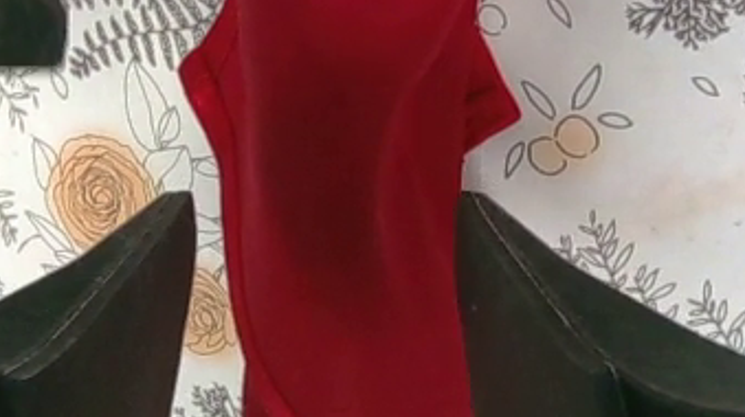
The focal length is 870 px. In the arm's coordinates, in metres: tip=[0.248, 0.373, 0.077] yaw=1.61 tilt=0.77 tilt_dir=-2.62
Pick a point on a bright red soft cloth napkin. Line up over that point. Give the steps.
Bright red soft cloth napkin: at (341, 82)
Spot straight below the gripper: (401, 156)
Offset right in the image ~ -0.011 m
Offset up in the image ~ 0.016 m
Image right, in the arm's axes = (cos(yaw), sin(yaw)) = (cos(1.61), sin(1.61)) = (-0.039, 0.999)
Image up, in the arm's axes = (-sin(yaw), cos(yaw)) = (-0.999, -0.039)
Move = offset right * image right + offset up * image up = -0.011 * (-0.039, 0.999) + 0.016 * (-0.999, -0.039) = (-0.016, -0.012) m
New position = tip + move = (0.248, 0.373) + (-0.016, -0.012) = (0.232, 0.361) m
Distance to move = sqrt((-0.016)**2 + (-0.012)**2) = 0.02000 m
Already lined up (within 0.02 m)? 0.02000 >= 0.02, so no
